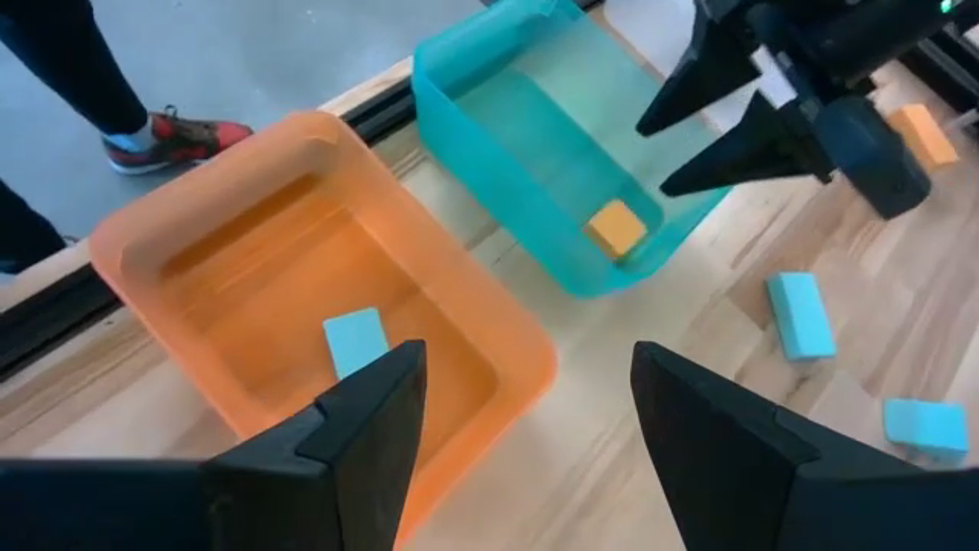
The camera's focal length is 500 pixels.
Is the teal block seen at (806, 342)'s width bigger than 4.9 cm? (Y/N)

N

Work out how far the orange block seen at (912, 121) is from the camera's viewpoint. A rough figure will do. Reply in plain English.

Depth: 43 cm.

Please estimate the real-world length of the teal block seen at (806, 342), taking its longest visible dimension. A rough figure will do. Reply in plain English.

Roughly 6 cm.

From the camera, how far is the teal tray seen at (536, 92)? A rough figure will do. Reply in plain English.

38 cm from the camera.

